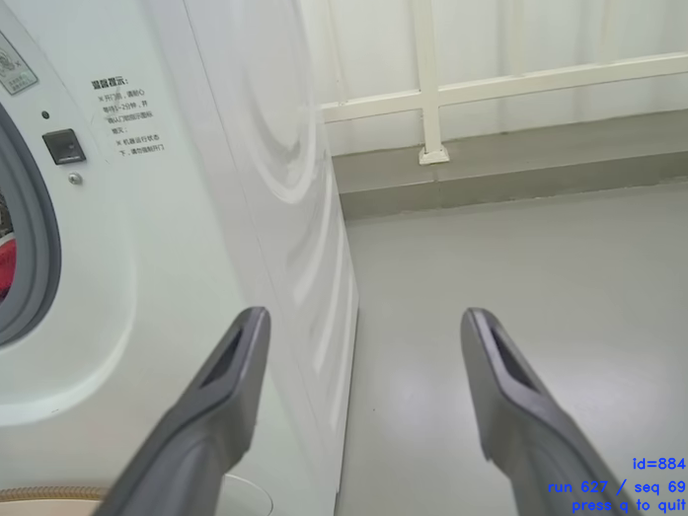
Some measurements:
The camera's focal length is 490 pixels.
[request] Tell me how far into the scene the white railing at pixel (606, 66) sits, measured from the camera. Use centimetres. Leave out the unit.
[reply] 117.6
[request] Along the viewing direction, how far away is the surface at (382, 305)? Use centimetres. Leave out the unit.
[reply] 92.5
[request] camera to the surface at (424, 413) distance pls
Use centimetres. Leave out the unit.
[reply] 68.6
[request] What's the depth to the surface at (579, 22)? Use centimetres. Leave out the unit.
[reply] 118.5
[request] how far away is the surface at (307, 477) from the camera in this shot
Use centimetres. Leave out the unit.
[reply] 48.8
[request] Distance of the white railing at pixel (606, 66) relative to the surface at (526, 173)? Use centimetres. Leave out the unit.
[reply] 32.9
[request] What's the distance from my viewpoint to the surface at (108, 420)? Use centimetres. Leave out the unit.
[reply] 45.9
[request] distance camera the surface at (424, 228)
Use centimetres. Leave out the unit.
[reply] 115.4
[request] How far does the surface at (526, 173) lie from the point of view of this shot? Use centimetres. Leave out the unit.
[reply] 115.9
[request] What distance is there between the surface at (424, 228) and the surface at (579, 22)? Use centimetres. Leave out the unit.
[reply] 63.0
